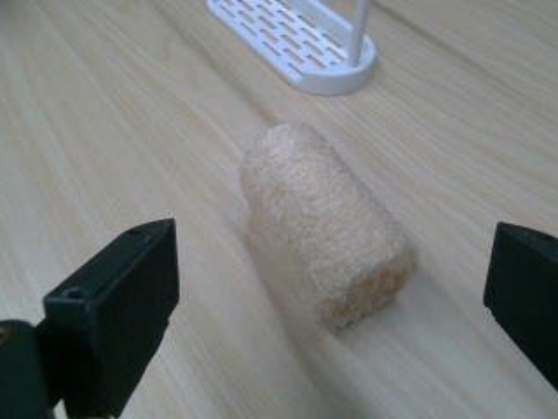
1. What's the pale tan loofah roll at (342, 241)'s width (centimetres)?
About 4.4 cm
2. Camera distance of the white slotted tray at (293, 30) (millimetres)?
About 293 mm
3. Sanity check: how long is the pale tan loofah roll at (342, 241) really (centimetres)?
About 8.8 cm
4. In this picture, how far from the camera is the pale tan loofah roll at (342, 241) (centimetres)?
About 13.6 cm
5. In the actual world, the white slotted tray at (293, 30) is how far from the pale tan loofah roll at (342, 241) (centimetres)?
About 21.8 cm
